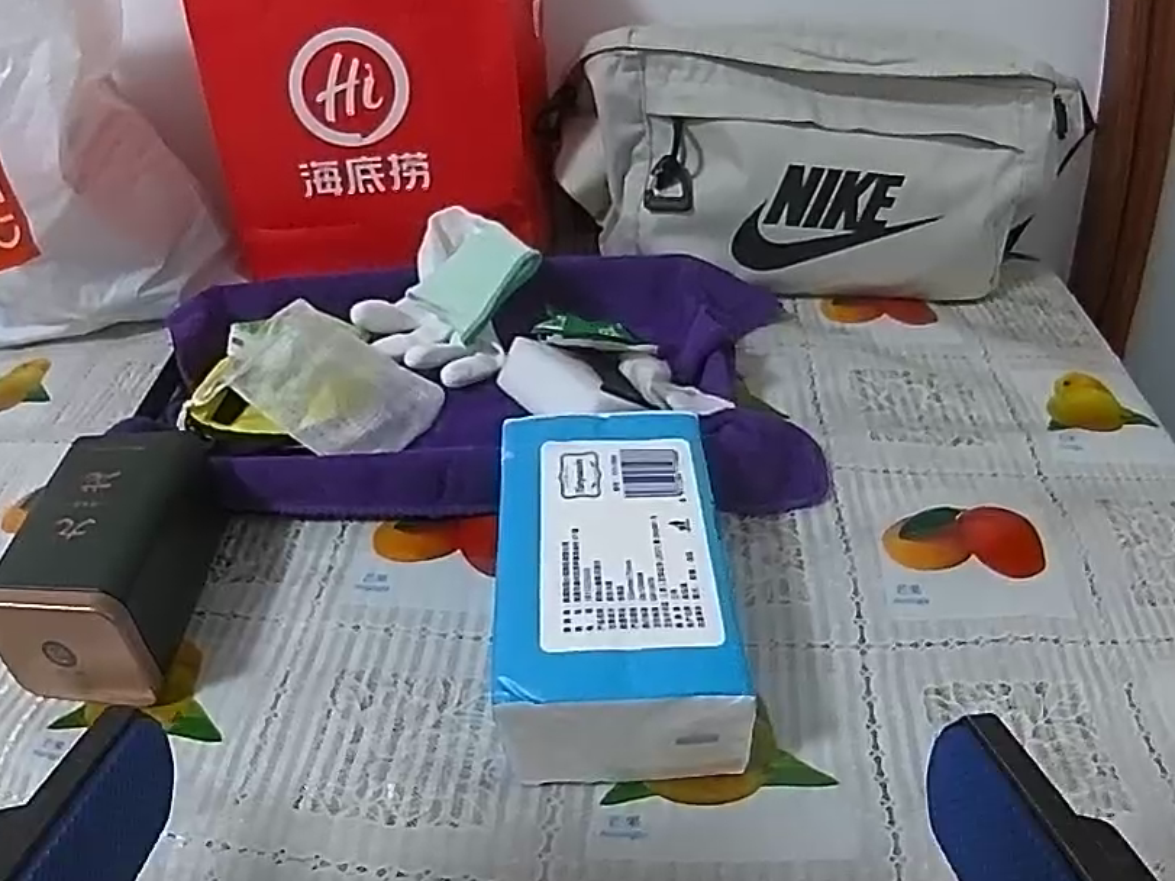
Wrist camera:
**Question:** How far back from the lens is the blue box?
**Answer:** 301 mm

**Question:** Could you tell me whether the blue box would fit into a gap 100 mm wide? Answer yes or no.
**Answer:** yes

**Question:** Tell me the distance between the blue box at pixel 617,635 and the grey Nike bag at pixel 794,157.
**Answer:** 375 mm

